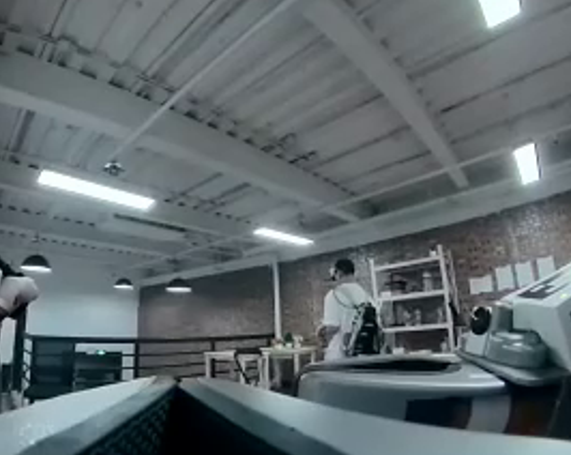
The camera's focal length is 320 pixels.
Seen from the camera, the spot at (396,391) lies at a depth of 16 centimetres.
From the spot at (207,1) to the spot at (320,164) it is 248 centimetres.
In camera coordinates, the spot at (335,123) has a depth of 315 centimetres.
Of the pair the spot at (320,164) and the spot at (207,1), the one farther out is the spot at (320,164).
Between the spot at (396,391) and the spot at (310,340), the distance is 524 centimetres.
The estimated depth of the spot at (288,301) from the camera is 539 centimetres.
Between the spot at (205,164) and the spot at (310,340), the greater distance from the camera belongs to the spot at (310,340).
